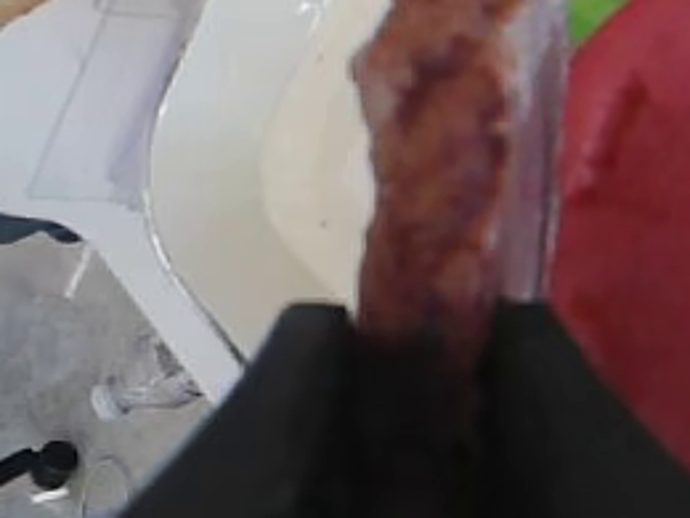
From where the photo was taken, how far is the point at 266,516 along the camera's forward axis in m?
0.084

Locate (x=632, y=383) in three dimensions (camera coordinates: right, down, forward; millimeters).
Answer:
(42, 18, 188)

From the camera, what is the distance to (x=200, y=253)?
0.279 meters

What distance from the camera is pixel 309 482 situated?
9.0cm

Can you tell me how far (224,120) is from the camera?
0.952 feet

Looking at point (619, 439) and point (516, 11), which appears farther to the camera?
point (516, 11)

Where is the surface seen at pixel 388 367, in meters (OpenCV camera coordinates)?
(0.004, 0.009, 0.112)

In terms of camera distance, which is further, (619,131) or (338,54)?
(338,54)

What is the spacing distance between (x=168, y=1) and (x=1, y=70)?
109mm

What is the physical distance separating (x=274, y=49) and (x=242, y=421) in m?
0.199

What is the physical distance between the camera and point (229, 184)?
0.954 feet

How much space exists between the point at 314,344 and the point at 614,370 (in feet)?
0.300

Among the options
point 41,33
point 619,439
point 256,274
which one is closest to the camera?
point 619,439

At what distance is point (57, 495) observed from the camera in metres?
2.129

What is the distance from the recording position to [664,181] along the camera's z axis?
0.604 feet

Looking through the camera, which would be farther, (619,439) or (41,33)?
(41,33)

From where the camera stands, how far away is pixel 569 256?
196 mm

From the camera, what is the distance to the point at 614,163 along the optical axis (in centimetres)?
19.0

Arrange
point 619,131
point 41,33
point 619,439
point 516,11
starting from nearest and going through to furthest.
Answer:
point 619,439 → point 516,11 → point 619,131 → point 41,33

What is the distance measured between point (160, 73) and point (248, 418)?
210 millimetres

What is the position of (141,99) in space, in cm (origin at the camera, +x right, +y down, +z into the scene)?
(-4.7, -3.7, 29.9)

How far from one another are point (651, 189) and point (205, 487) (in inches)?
4.50

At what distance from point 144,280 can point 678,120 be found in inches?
6.73
